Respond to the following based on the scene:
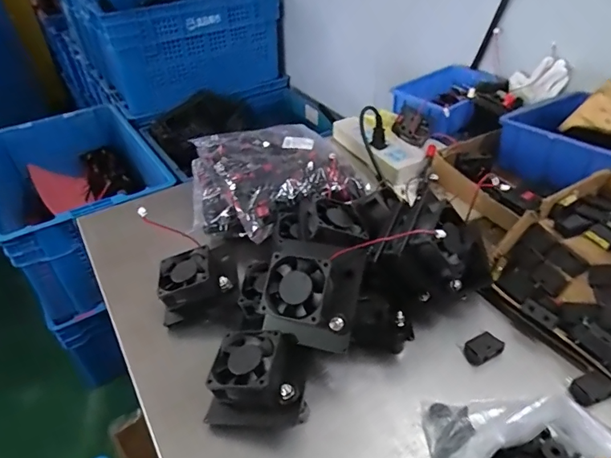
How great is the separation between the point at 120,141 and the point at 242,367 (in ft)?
4.076

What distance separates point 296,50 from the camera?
1512 mm

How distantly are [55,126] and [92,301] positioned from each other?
2.035 feet

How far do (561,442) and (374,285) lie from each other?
20.7cm

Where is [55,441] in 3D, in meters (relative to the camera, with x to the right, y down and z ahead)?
(-0.710, 0.604, 1.237)

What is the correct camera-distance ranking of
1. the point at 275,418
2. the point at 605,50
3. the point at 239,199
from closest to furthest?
the point at 275,418
the point at 239,199
the point at 605,50

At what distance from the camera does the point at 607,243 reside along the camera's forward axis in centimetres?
47.8

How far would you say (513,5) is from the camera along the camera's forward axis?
77.6cm

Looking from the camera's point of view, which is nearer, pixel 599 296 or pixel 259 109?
pixel 599 296

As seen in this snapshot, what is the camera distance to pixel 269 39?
55.78 inches

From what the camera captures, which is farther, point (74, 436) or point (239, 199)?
point (74, 436)

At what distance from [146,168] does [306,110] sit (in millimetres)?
556

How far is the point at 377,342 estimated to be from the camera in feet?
1.445

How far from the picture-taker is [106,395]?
49.79 inches

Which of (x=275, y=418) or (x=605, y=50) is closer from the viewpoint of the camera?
(x=275, y=418)

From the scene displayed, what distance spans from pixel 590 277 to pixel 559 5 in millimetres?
553

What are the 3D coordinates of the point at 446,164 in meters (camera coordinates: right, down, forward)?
(0.214, -0.098, 0.663)

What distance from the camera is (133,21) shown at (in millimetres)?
1165

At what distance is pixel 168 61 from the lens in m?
1.326

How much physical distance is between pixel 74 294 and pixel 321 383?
3.004 feet

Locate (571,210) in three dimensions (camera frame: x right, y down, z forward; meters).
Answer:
(0.315, -0.022, 0.516)

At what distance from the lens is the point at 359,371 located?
1.447ft

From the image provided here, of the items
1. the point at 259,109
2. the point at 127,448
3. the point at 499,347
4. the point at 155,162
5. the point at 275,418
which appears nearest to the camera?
the point at 275,418
